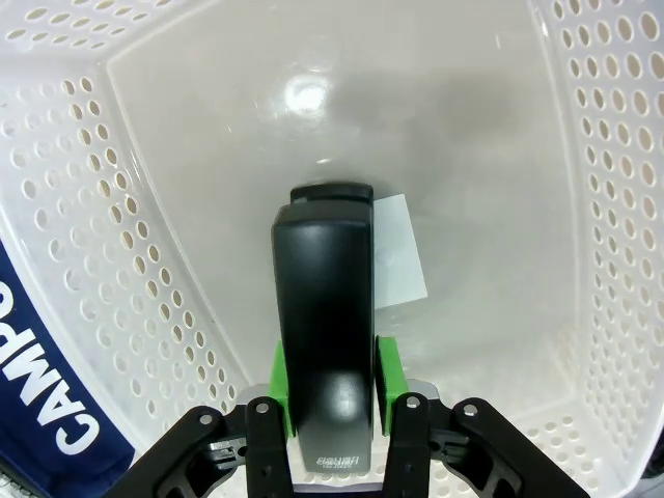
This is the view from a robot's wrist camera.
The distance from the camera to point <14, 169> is 0.091 m.
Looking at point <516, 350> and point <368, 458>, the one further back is point <516, 350>.
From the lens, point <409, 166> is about 0.145 m away.
